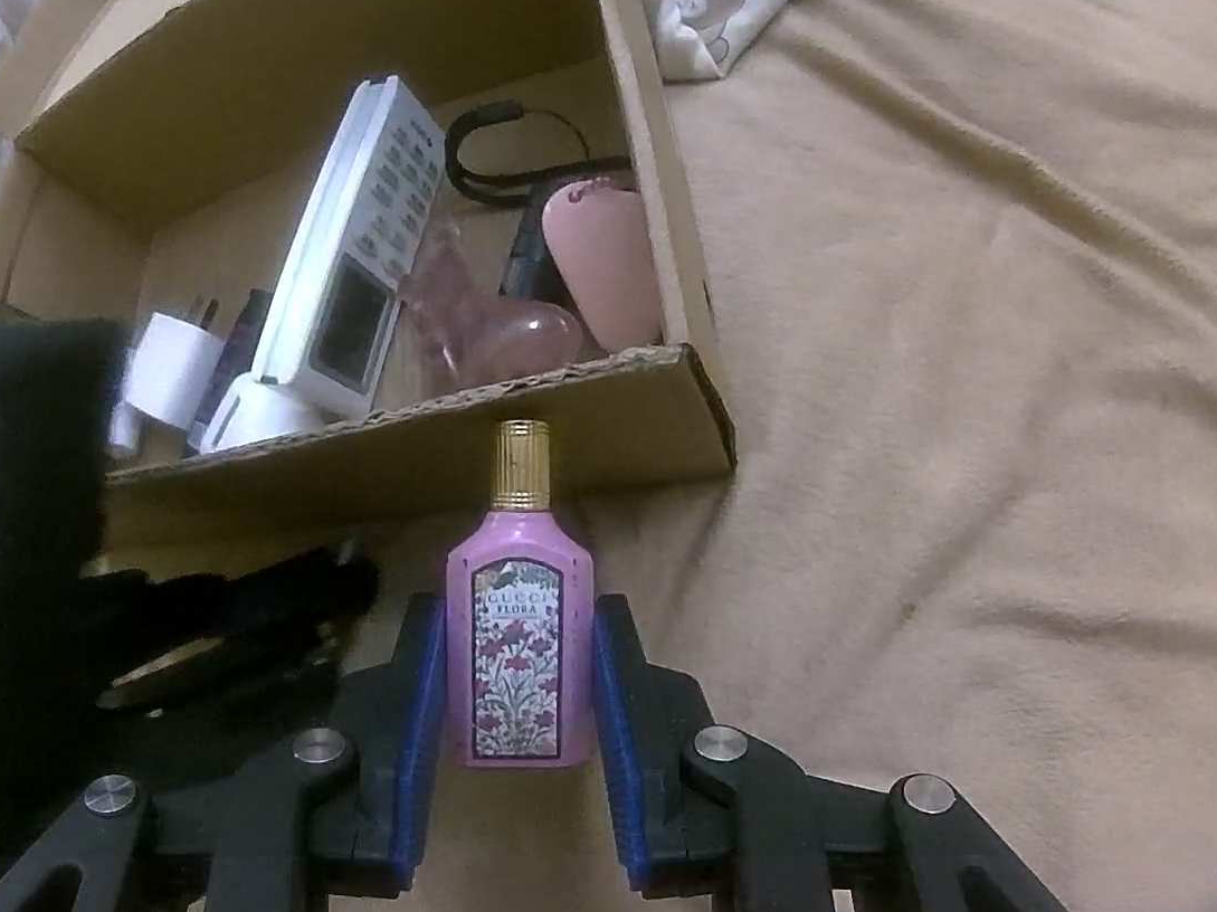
The pink Gucci Flora perfume bottle @ <521, 640> doesn't move. Which direction in the frame, up or down, does the box @ <638, 428> have to travel to reach it?
Answer: down
Looking at the gripper camera image, is the pink Gucci Flora perfume bottle @ <521, 640> wider than 6.3 cm? Answer yes or no.
Answer: no
